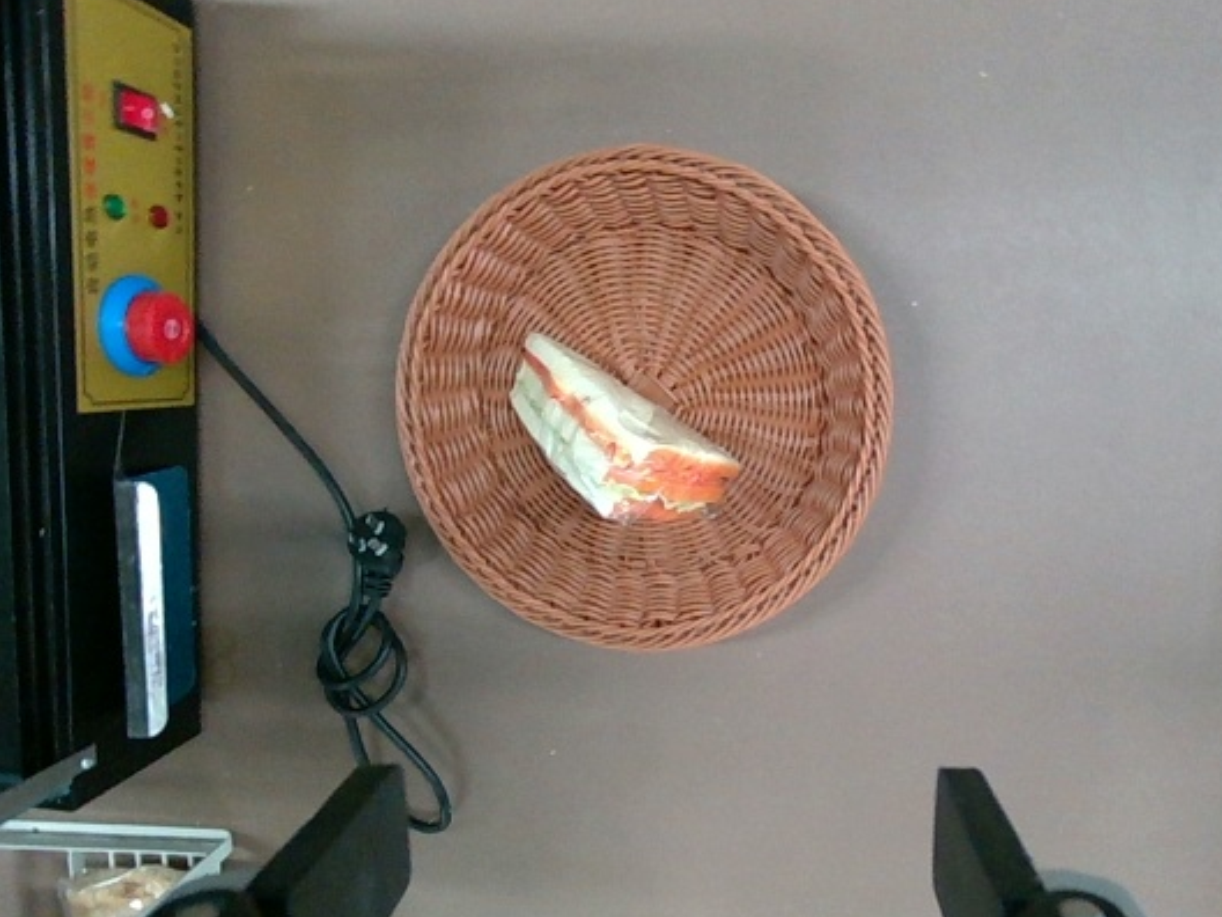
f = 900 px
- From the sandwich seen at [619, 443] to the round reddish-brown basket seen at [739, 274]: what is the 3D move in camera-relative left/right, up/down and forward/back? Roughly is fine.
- Right: 6 centimeters, up: 11 centimeters and forward: 8 centimeters.
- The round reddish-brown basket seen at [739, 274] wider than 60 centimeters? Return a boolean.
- False
